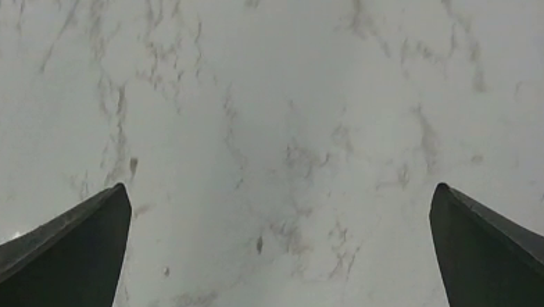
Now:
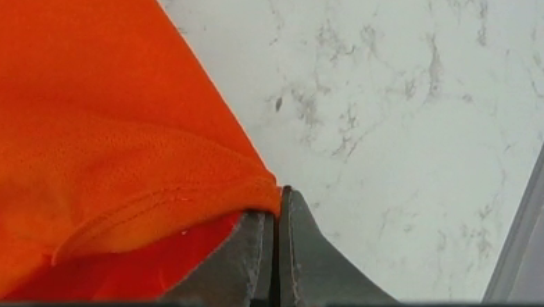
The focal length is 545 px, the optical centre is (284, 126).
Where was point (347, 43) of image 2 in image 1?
[320, 154]
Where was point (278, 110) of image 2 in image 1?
[260, 251]
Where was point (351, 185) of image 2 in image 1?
[359, 302]
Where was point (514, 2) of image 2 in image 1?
[512, 25]
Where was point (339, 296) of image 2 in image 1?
on the gripper
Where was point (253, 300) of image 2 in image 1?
on the gripper
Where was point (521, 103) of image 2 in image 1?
out of view
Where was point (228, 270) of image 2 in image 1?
on the gripper
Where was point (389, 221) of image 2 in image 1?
out of view
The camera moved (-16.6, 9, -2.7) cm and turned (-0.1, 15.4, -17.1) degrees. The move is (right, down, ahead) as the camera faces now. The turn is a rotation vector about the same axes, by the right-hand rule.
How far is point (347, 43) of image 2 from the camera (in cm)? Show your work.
In image 1: (320, 154)
Lens distortion: small
Without the rotation = (320, 154) rotated by (0.1, -15.4, 17.1) degrees = (164, 141)
Parallax in x = 164 - 347 = -183 px
Pixels from centre = 164 - 284 = -120 px
Depth = (focal length × move right - pixels from centre × move ahead) / parallax = (545 × (-16.6) - (-120) × (-2.7)) / (-183) = (-9047 - 324) / (-183) = -9371 / (-183) = 51.2 cm
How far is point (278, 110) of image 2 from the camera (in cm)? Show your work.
In image 1: (260, 251)
Lens distortion: small
Without the rotation = (260, 251) rotated by (0.1, -15.4, 17.1) degrees = (71, 221)
Parallax in x = 71 - 278 = -207 px
Pixels from centre = 71 - 284 = -213 px
Depth = (focal length × move right - pixels from centre × move ahead) / parallax = (545 × (-16.6) - (-213) × (-2.7)) / (-207) = (-9047 - 575.1) / (-207) = -9622.1 / (-207) = 46.5 cm
